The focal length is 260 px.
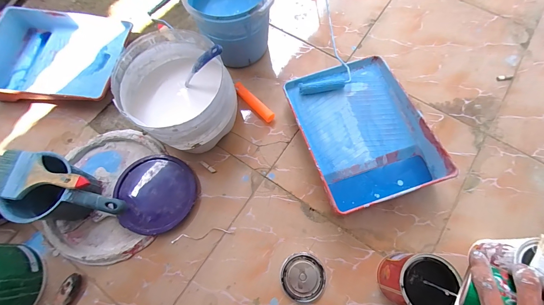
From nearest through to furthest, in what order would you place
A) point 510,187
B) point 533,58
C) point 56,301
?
point 56,301 → point 510,187 → point 533,58

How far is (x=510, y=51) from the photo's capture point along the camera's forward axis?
0.744 m

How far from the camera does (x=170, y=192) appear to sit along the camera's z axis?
2.037ft

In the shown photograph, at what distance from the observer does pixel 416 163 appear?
634 mm

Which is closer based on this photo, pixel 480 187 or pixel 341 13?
pixel 480 187

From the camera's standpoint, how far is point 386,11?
81.0cm

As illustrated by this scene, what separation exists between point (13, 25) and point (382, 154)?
1093 mm

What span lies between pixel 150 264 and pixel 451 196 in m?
0.713

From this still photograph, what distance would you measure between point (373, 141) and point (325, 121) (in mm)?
128

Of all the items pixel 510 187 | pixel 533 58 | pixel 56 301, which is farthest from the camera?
pixel 533 58

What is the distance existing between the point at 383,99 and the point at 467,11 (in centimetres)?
44.9

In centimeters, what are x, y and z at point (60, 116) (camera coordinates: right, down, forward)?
(-58.9, -10.0, 72.9)

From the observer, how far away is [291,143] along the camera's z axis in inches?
26.39

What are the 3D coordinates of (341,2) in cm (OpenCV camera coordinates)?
(21.4, -46.6, 81.1)

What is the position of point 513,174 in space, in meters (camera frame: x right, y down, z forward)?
(0.578, 0.054, 0.625)

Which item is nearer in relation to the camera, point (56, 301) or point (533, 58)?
point (56, 301)

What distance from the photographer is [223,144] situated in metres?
0.673

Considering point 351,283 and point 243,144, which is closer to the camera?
point 351,283

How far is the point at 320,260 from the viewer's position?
1.881ft

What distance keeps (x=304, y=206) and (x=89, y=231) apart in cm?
51.5

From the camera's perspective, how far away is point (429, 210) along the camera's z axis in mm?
603

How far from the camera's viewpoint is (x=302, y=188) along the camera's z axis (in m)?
0.632

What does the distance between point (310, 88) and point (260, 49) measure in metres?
0.192
